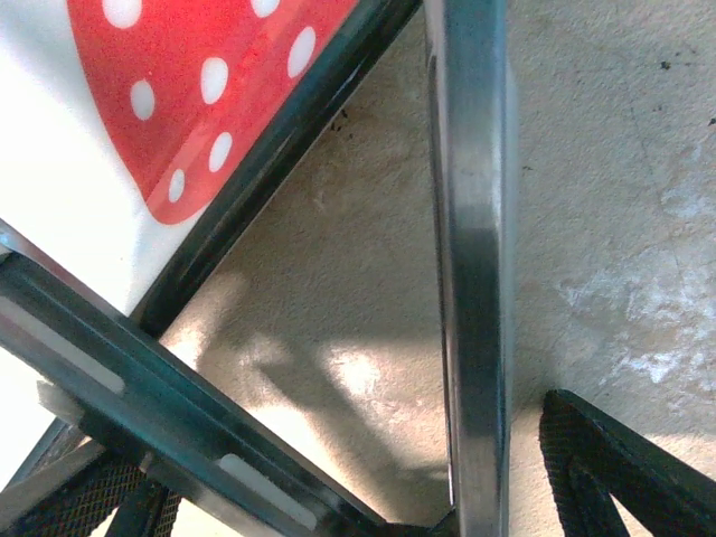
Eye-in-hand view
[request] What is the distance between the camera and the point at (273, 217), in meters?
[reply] 0.087 m
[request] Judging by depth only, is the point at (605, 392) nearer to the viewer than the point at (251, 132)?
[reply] No
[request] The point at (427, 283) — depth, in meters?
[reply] 0.089 m
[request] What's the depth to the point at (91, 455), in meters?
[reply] 0.069 m
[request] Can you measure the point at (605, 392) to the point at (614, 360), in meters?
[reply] 0.008 m
